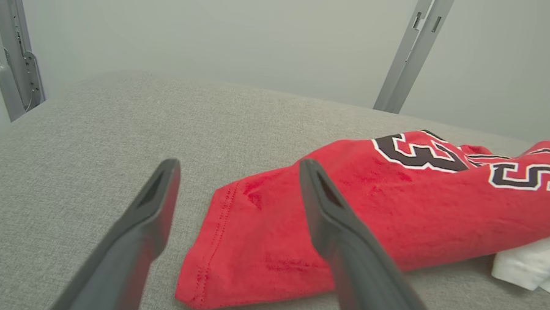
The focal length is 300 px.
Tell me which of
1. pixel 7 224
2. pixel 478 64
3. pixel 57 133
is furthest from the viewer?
pixel 478 64

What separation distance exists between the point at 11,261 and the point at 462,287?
33.0 centimetres

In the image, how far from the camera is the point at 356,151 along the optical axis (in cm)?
26.1

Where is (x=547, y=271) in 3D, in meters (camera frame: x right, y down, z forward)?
(0.205, 0.088, 0.247)

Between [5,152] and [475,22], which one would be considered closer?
[5,152]

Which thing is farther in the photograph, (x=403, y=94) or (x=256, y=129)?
(x=403, y=94)

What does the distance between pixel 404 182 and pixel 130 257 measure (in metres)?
0.220

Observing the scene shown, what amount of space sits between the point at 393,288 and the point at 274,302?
0.514 ft

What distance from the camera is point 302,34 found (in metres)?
0.747

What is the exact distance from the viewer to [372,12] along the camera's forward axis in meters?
0.725

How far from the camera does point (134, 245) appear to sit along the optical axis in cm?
6.7

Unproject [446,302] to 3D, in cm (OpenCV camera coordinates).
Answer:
(12.4, 10.8, 23.4)

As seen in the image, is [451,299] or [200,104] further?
[200,104]

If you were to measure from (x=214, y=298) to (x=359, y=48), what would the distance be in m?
0.724

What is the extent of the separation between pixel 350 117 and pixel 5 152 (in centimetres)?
43.4

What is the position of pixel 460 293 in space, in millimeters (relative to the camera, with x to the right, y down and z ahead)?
(139, 104, 243)

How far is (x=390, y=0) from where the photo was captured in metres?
0.711

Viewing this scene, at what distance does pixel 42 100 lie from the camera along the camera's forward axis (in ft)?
2.650

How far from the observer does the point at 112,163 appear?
267 millimetres

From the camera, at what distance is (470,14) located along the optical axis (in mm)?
732

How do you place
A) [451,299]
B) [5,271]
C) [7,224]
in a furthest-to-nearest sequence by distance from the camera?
[451,299], [7,224], [5,271]

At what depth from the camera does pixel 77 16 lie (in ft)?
2.293

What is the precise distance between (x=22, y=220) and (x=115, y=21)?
681mm
